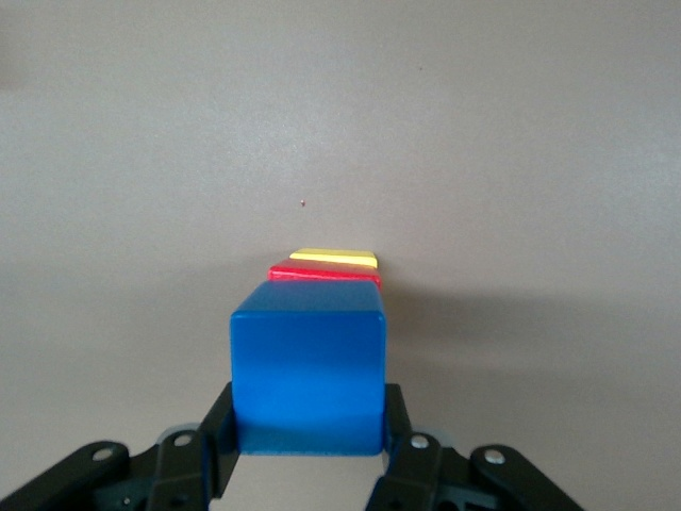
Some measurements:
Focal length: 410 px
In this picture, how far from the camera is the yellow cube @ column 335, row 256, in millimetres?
243 millimetres

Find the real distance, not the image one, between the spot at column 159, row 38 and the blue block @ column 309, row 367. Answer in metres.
0.249 metres

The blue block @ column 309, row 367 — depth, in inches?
5.0 inches

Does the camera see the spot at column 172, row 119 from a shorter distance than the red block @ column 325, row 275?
Nope

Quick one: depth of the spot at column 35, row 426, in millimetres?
291 millimetres

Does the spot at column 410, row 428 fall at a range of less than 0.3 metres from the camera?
Yep

